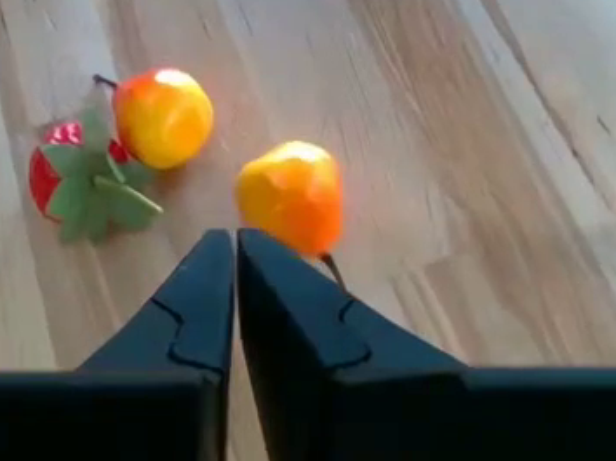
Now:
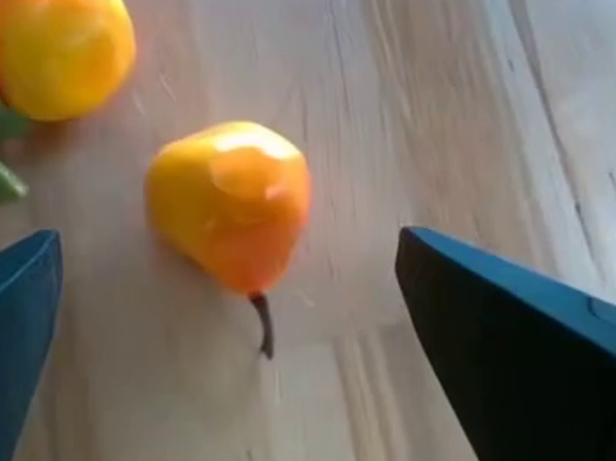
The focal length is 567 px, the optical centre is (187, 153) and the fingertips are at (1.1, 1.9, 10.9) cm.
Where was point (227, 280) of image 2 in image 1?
[301, 249]
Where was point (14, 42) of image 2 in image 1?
[139, 124]
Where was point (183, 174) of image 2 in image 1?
[256, 183]
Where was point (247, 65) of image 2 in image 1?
[292, 103]
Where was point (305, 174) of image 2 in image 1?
[334, 167]
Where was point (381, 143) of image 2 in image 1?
[401, 135]
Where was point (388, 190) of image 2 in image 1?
[412, 168]
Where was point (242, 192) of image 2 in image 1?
[293, 187]
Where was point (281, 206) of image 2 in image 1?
[321, 192]
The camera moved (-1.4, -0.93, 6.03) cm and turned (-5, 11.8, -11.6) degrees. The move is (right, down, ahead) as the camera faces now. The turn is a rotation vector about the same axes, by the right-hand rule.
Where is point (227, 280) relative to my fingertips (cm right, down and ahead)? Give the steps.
In image 1: (301, 249)
Lens distortion: small
Corrected for the turn = (301, 249) rotated by (5, -11.8, 11.6) degrees = (167, 206)
Parallax in y = 206 - 280 = -74 px
Pixels from centre = 206 - 153 = 53 px
Depth = (focal length × move down - pixels from centre × move ahead) / parallax = (567 × (-0.93) - 53 × 6.03) / (-74) = (-527.31 - 319.59) / (-74) = -846.9 / (-74) = 11.4 cm
Right of the camera = (x - centre x) × depth / focal length = (227 - 187) × 11.4 / 567 = 0.8 cm
Down from the camera = (y - centre y) × depth / focal length = (280 - 153) × 11.4 / 567 = 2.6 cm
From the fingertips = (right, down, depth) - fingertips = (0.8, 2.6, 11.4) - (1.1, 1.9, 10.9) = (-0.3, 0.7, 0.5) cm
Between the fingers? yes
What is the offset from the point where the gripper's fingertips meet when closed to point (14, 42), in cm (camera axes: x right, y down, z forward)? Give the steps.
In image 1: (139, 124)
Lens distortion: small
Corrected for the turn = (139, 124) rotated by (5, -11.8, 11.6) degrees = (30, 50)
Parallax in x = 30 - 14 = 16 px
Pixels from centre = 30 - 187 = -157 px
Depth = (focal length × move right - pixels from centre × move ahead) / parallax = (567 × (-1.4) - (-157) × 6.03) / 16 = (-793.8 - (-946.71)) / 16 = 152.91 / 16 = 9.6 cm
Right of the camera = (x - centre x) × depth / focal length = (14 - 187) × 9.6 / 567 = -2.9 cm
Down from the camera = (y - centre y) × depth / focal length = (42 - 153) × 9.6 / 567 = -1.9 cm
From the fingertips = (right, down, depth) - fingertips = (-2.9, -1.9, 9.6) - (1.1, 1.9, 10.9) = (-4.0, -3.8, -1.3) cm
Between the fingers? no
